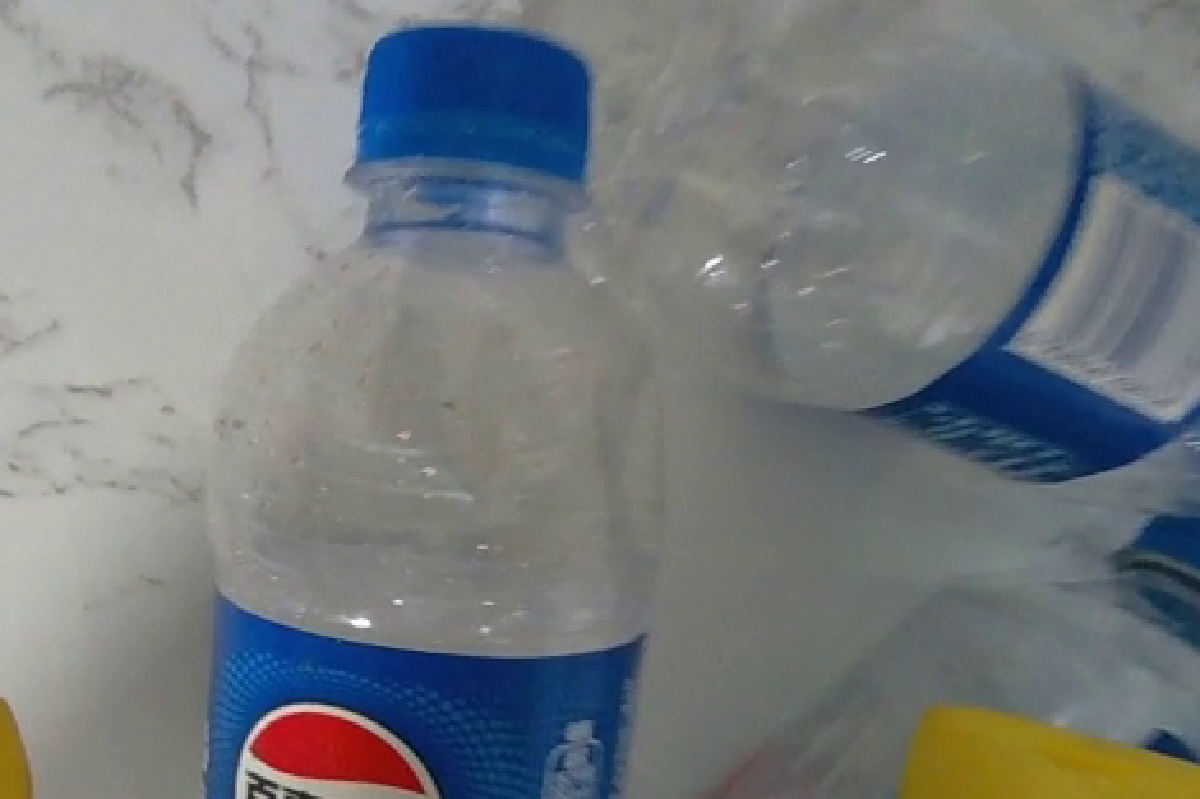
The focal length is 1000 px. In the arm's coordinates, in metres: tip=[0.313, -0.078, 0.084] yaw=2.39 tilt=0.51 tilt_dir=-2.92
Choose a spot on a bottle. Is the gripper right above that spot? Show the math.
Bottle: at (902, 223)
Going straight down, the gripper lands at: (434, 713)
Offset right in the image ~ 0.062 m
Offset up in the image ~ 0.054 m
Image right, in the arm's axes = (cos(yaw), sin(yaw)) = (cos(2.39), sin(2.39)) = (-0.731, 0.683)
Image up, in the arm's axes = (-sin(yaw), cos(yaw)) = (-0.683, -0.731)
Move = offset right * image right + offset up * image up = 0.062 * (-0.731, 0.683) + 0.054 * (-0.683, -0.731) = (-0.082, 0.003) m
New position = tip + move = (0.313, -0.078) + (-0.082, 0.003) = (0.231, -0.075) m
Length of the move = sqrt((-0.082)**2 + 0.003**2) = 0.082 m
Lined up (within 0.02 m)? 0.082 >= 0.02, so no
